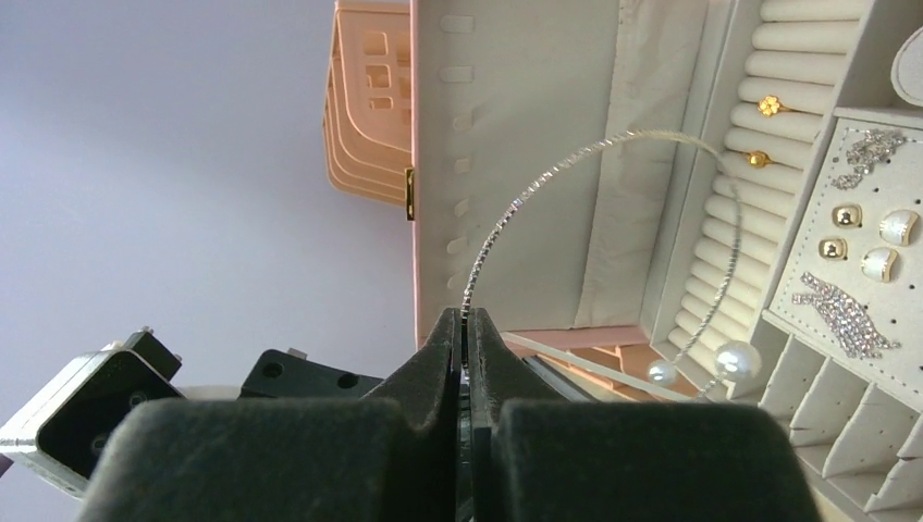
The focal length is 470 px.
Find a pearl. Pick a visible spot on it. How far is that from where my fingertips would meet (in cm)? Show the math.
Where the fingertips would meet: at (465, 317), depth ≈ 15.0 cm
Pearl: at (738, 361), depth ≈ 26.1 cm
Forward = object depth − fingertip depth = 26.1 − 15.0 = 11.1 cm
Right of the fingertips ≈ 15.1 cm
Down from the fingertips ≈ 3.6 cm
Distance = √(forward² + right² + down²) = √(11.1² + 15.1² + 3.6²) = 19.1 cm
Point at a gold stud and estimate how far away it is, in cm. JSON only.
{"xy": [832, 247], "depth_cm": 21.7}
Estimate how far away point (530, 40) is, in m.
0.259
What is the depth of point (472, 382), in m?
0.088
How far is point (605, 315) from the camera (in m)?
0.344
